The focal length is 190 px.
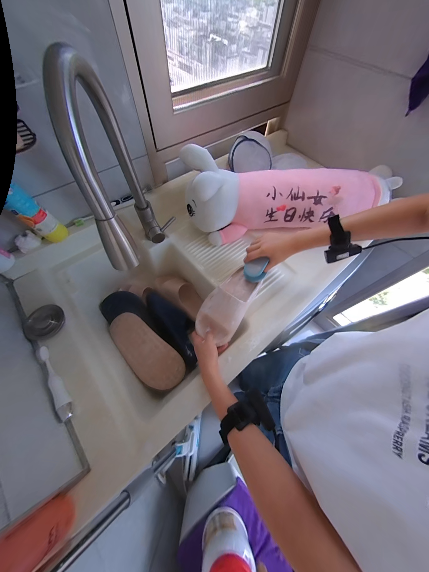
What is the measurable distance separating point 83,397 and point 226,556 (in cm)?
56.6

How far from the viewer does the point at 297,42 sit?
0.593m

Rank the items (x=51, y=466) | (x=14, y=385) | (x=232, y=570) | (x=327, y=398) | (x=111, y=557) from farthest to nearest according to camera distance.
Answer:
(x=111, y=557) → (x=232, y=570) → (x=14, y=385) → (x=51, y=466) → (x=327, y=398)

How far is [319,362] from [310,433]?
10.6 centimetres

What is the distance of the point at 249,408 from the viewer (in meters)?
0.336

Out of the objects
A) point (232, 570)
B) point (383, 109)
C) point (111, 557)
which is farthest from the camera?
point (383, 109)

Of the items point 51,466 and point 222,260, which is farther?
point 222,260

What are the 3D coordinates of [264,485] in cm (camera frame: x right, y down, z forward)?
(6.8, 27.3, 25.7)

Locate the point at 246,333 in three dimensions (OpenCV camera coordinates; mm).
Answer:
(82, 122, 479)

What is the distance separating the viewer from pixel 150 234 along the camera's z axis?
53.1 centimetres

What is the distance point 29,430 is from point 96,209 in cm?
37.5

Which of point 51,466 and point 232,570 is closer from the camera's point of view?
point 51,466

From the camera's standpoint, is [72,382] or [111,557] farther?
[111,557]

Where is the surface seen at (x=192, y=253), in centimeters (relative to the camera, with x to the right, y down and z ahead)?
(-7.2, -10.6, 61.2)

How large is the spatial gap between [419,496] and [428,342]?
0.115 m

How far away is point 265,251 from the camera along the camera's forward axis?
1.536ft

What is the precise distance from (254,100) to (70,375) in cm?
115.1

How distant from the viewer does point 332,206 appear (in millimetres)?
543

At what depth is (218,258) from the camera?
595mm

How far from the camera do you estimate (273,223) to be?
0.586 m

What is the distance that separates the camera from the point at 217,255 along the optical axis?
0.597 metres

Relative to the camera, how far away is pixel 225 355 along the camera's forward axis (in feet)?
1.480

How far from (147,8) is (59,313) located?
68.7 cm
